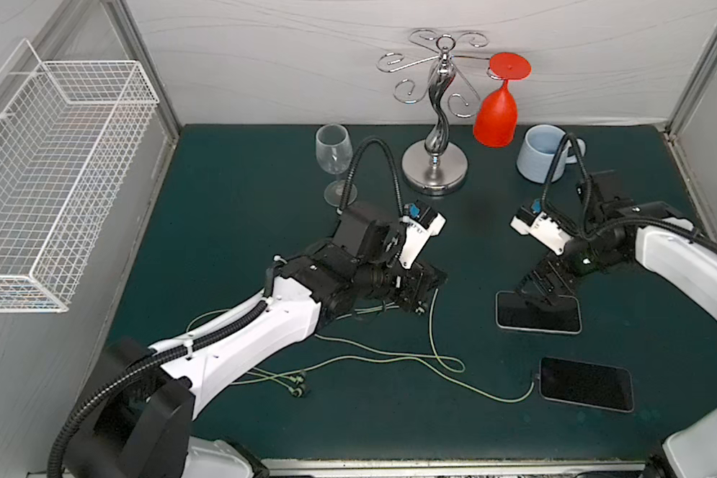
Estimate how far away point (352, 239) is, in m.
0.65
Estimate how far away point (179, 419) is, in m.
0.42
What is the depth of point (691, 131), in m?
1.24
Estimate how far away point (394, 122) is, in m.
1.30
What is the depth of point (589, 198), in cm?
74.9
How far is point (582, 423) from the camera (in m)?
0.83
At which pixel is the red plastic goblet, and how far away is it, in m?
(495, 125), 0.998 m
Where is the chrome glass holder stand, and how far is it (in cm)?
(438, 165), 115.2 cm
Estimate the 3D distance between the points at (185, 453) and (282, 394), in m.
0.41
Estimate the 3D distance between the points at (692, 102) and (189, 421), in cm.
117.4
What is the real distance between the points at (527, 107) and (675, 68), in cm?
32.6
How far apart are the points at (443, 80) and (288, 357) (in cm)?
55.4
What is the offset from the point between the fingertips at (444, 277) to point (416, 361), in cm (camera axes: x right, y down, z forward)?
-4.1, 15.4, 6.9
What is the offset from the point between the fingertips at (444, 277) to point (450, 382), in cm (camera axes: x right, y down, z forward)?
1.4, 18.3, 5.3
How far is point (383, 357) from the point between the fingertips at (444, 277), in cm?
19.2
